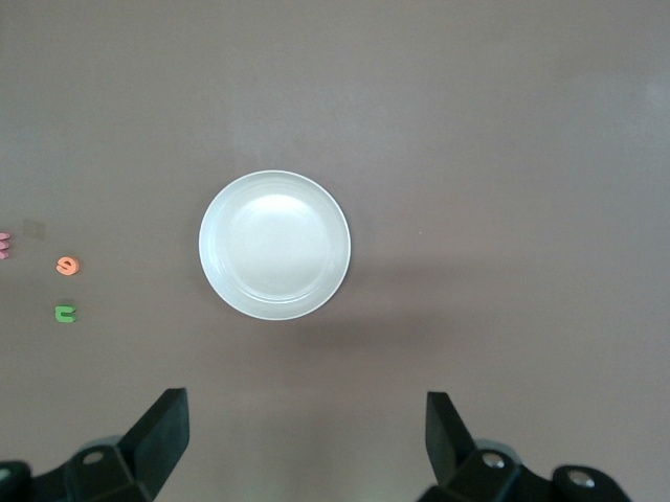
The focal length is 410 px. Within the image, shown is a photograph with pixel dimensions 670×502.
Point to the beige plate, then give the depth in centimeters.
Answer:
(274, 245), 54.9 centimeters

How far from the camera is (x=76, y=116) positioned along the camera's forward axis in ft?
1.731

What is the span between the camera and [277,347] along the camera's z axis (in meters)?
0.576

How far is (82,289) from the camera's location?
1.848ft

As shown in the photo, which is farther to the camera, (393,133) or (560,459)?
(560,459)

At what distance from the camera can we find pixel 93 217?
1.798ft

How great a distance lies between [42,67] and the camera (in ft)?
1.702

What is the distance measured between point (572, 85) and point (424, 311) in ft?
1.165

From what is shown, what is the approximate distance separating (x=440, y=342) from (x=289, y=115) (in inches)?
14.72

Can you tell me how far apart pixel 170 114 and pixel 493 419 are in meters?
0.623

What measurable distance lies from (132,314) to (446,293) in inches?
17.42

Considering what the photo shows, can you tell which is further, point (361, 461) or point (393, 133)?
point (361, 461)

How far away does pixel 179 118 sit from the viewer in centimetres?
52.9

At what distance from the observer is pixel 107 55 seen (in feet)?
1.695

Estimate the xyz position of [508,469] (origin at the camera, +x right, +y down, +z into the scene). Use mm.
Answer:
(43, 54, 101)

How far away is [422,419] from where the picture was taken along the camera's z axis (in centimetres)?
59.2

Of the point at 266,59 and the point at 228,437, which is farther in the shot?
the point at 228,437

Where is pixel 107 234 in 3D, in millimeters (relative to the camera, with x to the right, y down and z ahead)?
(-316, -25, 552)
